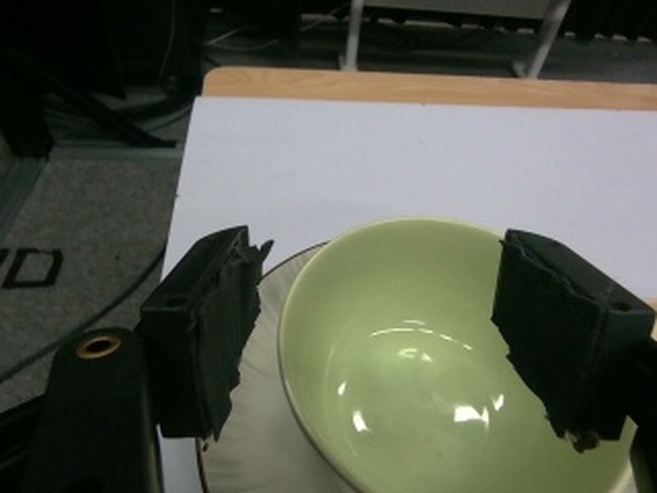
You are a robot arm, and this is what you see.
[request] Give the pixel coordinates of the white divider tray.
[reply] Not in the image
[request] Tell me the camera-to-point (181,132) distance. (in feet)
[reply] 4.4
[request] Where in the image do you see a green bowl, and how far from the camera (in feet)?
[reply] (434,360), 0.7 ft
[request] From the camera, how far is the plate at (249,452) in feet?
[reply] 0.6
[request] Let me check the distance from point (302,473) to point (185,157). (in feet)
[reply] 0.7
